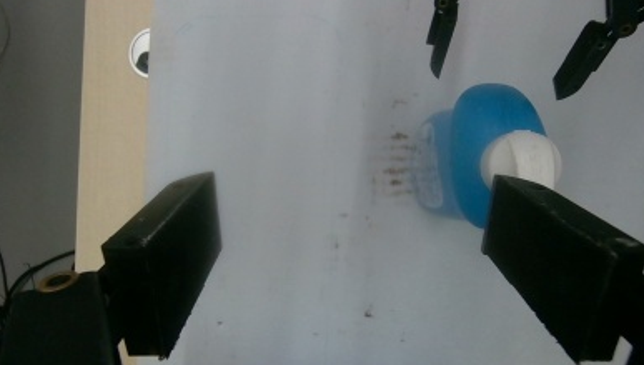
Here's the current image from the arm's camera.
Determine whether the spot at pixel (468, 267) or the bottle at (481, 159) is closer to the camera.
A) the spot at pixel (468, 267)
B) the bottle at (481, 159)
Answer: B
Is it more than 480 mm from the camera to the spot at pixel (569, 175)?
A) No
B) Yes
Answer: A
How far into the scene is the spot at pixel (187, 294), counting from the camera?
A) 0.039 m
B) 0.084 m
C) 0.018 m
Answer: B
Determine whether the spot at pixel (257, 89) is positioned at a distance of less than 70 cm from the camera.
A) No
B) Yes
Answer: B
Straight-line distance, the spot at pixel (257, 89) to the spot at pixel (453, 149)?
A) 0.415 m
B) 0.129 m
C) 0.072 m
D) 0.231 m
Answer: D
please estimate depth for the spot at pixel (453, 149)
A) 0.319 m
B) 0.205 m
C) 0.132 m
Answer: B
